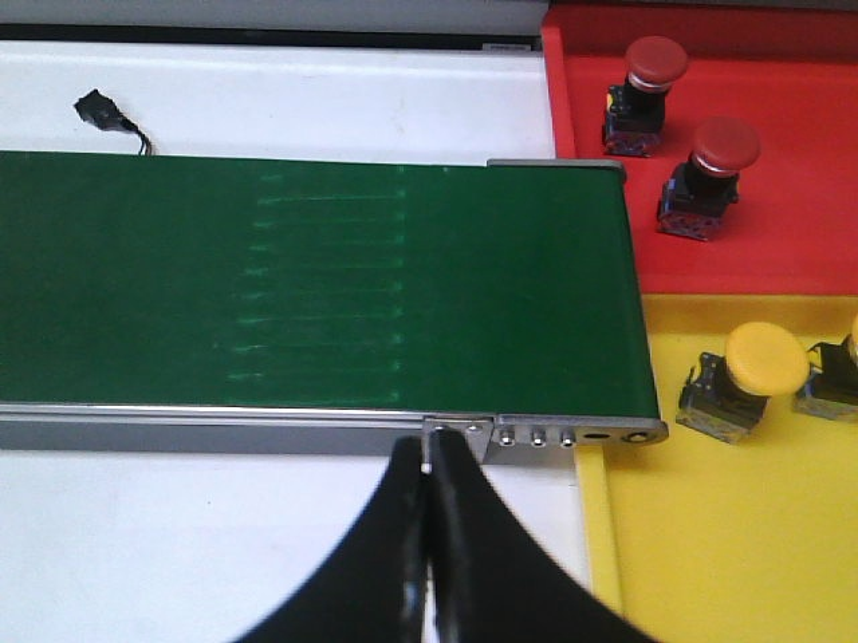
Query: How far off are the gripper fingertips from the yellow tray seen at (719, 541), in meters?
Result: 0.277 meters
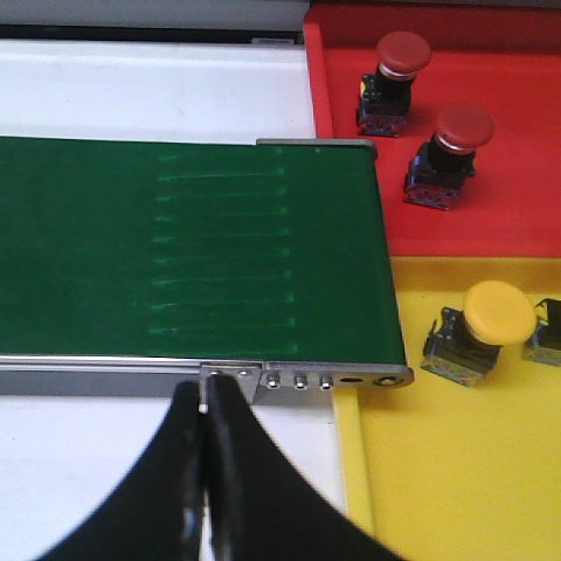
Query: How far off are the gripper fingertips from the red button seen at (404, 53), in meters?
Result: 0.362 meters
